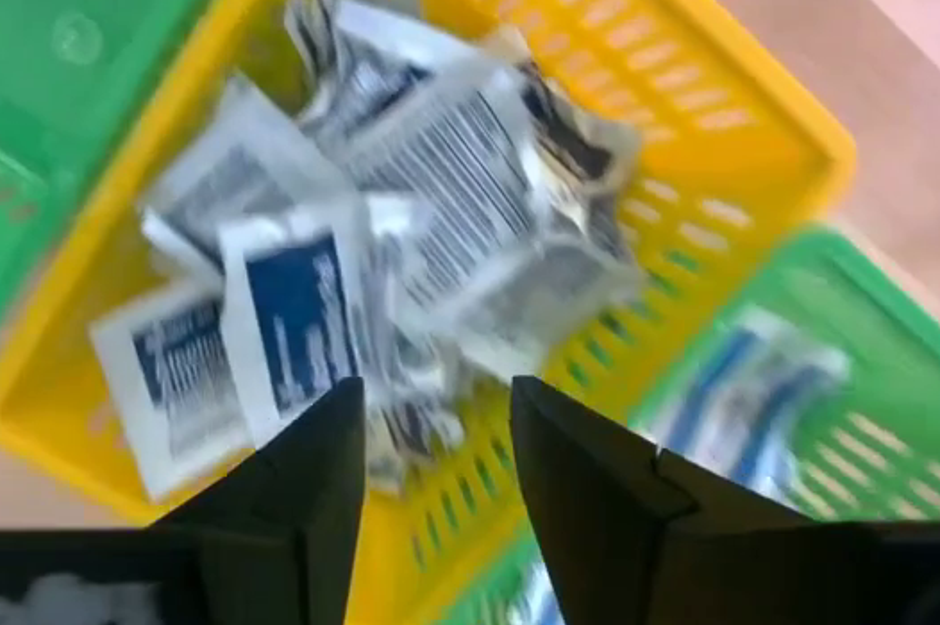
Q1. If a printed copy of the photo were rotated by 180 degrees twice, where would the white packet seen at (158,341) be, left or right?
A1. left

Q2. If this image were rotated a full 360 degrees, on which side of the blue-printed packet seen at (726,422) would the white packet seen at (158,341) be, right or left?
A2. left

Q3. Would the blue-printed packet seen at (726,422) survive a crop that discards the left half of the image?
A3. yes

